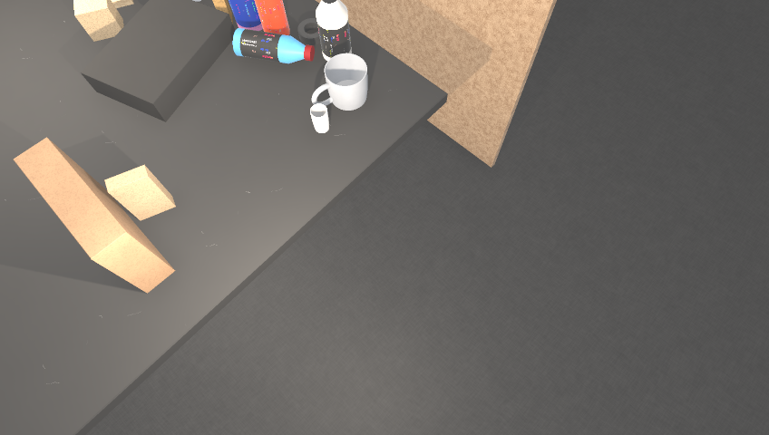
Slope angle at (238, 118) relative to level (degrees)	0
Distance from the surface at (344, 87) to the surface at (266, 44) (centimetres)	20.6
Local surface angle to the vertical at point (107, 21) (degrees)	0
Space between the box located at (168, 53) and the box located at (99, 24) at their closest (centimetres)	4.7
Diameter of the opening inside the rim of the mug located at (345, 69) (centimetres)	7.6
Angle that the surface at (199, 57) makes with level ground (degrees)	89
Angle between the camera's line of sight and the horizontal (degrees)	65
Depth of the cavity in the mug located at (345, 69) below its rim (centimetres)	6.9
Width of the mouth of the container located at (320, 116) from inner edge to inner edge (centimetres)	2.9
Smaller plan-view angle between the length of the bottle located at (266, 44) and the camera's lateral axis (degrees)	12
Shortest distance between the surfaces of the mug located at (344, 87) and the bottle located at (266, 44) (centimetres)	6.6
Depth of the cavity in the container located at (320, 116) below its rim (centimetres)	4.4
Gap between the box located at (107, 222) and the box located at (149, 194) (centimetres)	1.0
